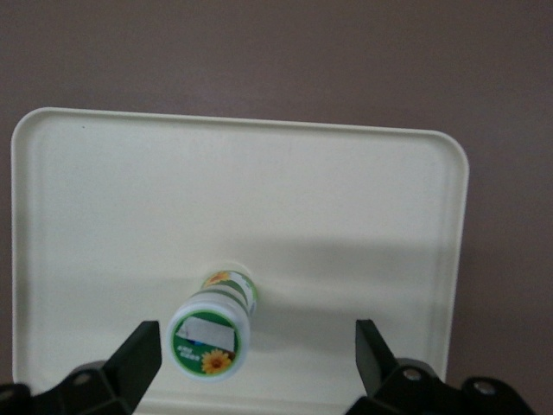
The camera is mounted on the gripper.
Is the green gum at pixel x=212, y=335 positioned to the left or right of the gripper in this frame?
A) left B) right
Answer:
A
How far apart are the fingertips and the cream tray at pixel x=346, y=199?
A) 0.159 metres B) 0.640 metres C) 0.079 metres D) 0.319 metres
Answer:
A
With 0.017 metres more along my pointing direction, would I still be short of the green gum at pixel x=212, y=335?
A) No B) Yes
Answer:
B
